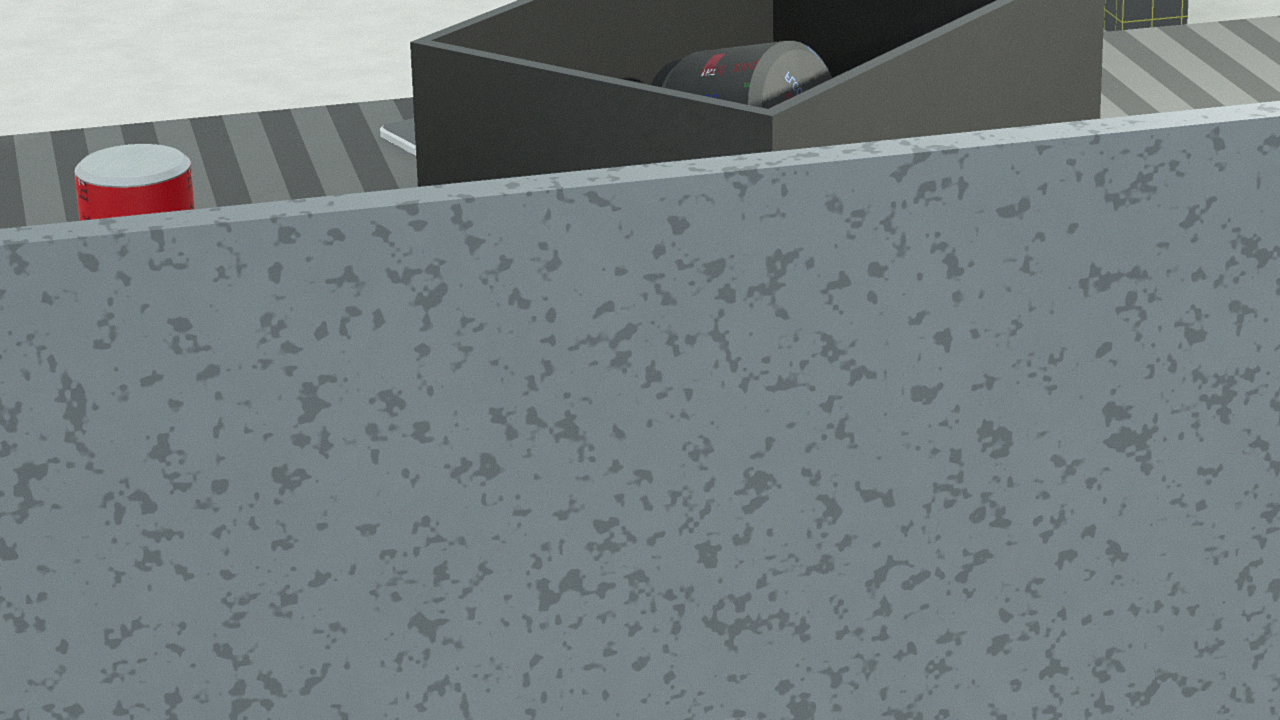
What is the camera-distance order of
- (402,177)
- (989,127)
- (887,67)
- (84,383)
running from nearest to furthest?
1. (84,383)
2. (887,67)
3. (989,127)
4. (402,177)

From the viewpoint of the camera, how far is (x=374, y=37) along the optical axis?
15.337 ft

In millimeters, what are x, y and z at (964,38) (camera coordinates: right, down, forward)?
(194, -192, 1846)

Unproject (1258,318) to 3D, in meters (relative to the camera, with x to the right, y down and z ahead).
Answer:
(0.284, -0.019, 1.417)

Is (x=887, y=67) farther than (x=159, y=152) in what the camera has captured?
No

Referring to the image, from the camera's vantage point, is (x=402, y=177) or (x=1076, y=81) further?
(x=402, y=177)

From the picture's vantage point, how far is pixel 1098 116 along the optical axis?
6.598 ft

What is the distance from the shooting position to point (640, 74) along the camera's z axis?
2.020 metres

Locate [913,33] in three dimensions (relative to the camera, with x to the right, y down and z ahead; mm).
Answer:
(183, -219, 2069)

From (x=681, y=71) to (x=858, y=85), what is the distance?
215mm

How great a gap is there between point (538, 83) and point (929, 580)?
48.2cm

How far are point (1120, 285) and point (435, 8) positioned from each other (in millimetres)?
3496

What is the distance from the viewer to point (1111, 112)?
7.782ft

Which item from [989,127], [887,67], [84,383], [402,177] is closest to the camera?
[84,383]

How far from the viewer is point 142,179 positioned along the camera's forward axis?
1956mm

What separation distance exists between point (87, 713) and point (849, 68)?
0.918 m

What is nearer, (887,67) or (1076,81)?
(887,67)

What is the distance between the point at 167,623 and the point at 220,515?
5.6cm

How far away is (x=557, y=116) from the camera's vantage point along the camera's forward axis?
1.785 m

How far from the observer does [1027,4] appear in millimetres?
1900

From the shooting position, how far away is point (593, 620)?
1.397 m

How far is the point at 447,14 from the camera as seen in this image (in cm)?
477.8

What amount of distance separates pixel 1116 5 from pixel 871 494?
128.29 inches
